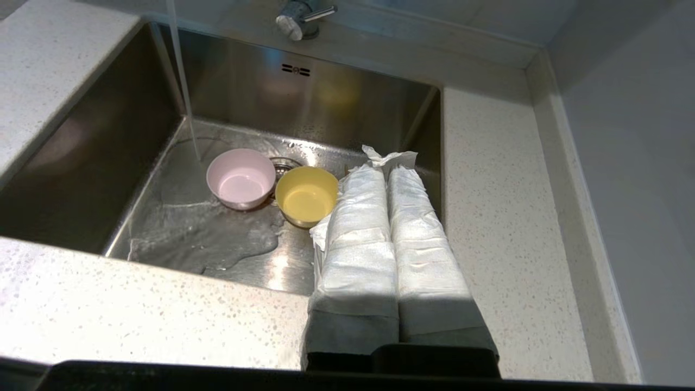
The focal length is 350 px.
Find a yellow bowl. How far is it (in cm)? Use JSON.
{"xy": [307, 186], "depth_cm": 67.9}
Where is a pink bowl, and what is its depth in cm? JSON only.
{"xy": [240, 177], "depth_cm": 67.8}
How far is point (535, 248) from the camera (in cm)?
43.2
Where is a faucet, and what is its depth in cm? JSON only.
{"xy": [295, 18], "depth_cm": 51.8}
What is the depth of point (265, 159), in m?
0.668
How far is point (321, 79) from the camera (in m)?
0.619
